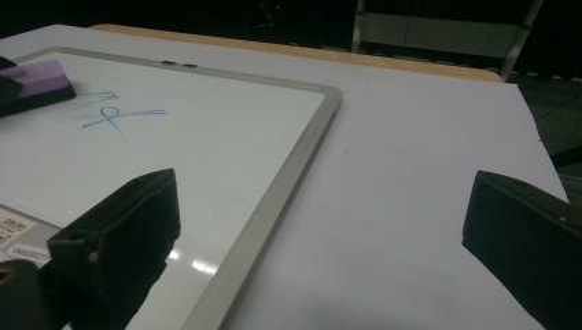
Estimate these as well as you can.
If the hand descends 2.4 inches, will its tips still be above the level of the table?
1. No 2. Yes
2
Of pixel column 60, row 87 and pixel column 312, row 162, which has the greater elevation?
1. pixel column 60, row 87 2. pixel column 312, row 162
1
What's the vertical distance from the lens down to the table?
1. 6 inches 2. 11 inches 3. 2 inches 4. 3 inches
1
